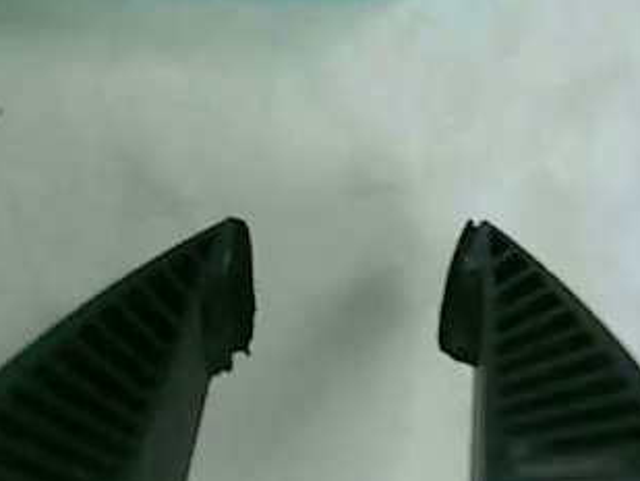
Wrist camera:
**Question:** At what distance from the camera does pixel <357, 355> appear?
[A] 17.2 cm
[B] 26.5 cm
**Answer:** [A]

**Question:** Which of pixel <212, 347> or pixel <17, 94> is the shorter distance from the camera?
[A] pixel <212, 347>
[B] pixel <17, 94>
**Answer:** [A]

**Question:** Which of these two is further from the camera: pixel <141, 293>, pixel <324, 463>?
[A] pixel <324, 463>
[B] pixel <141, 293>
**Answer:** [A]

